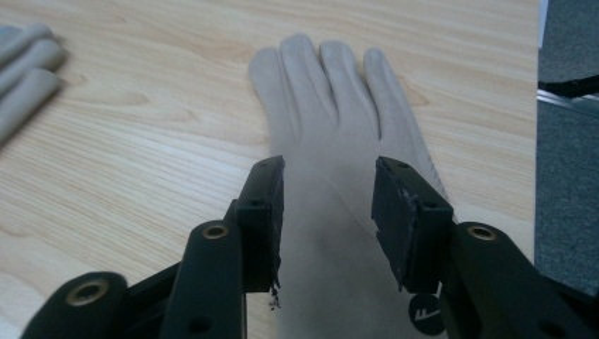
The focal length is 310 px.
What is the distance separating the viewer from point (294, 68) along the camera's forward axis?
0.195 metres

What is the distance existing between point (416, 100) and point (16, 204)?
228 millimetres

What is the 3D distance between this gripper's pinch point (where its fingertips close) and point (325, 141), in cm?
6.0

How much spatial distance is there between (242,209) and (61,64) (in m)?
0.220

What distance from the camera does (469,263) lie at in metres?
0.061

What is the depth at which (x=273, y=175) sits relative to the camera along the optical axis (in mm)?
90

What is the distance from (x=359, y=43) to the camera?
0.218m

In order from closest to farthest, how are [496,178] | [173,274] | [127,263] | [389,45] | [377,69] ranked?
[173,274], [127,263], [496,178], [377,69], [389,45]

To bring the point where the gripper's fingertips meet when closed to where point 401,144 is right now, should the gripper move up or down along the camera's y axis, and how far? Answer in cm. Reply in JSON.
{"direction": "up", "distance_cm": 1.9}

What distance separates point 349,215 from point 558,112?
1.142 metres

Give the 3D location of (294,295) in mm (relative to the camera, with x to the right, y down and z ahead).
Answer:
(-2, 46, 111)

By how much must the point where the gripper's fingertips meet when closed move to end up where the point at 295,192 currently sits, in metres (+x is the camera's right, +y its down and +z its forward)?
(-0.010, 0.005, 0.039)

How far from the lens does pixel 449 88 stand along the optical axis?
0.638 feet

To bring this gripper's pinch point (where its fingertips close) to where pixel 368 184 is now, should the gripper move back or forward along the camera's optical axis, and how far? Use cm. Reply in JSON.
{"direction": "forward", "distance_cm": 3.0}

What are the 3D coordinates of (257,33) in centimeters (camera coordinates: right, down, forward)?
(-3.0, -10.0, 22.5)

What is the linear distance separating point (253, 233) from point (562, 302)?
60mm

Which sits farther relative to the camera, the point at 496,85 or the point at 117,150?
the point at 496,85

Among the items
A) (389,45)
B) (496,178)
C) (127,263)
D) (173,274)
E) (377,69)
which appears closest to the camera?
(173,274)

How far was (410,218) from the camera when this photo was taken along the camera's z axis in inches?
2.93

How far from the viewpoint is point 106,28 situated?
23.0cm

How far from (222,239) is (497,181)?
153mm

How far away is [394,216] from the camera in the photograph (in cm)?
8.3

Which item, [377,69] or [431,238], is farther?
[377,69]

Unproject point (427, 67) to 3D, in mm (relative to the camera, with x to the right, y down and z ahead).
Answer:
(86, -68, 205)

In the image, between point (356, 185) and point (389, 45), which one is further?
point (389, 45)

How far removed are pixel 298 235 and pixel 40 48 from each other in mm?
212

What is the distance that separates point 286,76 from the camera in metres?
0.194
